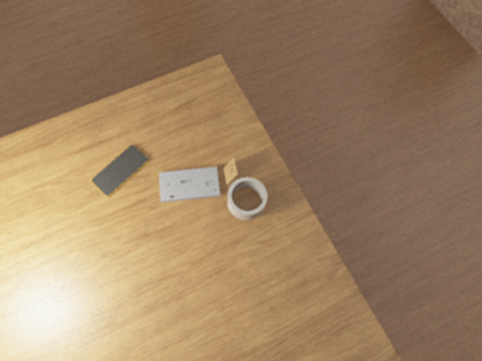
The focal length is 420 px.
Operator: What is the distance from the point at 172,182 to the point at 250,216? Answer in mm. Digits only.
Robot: 210
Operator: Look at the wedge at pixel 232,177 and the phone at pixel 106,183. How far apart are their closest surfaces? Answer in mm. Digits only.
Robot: 190
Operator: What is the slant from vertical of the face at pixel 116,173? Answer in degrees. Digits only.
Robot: 90
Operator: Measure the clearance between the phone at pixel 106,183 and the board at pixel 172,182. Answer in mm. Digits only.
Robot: 45
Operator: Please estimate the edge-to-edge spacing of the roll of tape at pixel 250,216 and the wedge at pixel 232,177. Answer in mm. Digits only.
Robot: 10
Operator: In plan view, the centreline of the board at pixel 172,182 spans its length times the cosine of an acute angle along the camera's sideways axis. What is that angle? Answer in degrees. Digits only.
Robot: 7
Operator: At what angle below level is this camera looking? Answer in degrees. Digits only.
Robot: 68
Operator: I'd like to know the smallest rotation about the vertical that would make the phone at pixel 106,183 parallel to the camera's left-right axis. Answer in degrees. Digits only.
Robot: 48
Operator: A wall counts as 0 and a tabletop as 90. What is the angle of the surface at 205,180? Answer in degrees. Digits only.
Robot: 87
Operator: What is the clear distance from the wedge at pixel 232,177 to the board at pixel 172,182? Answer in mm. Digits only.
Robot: 17
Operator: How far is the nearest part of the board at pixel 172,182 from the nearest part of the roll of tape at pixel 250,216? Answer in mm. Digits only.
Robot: 20
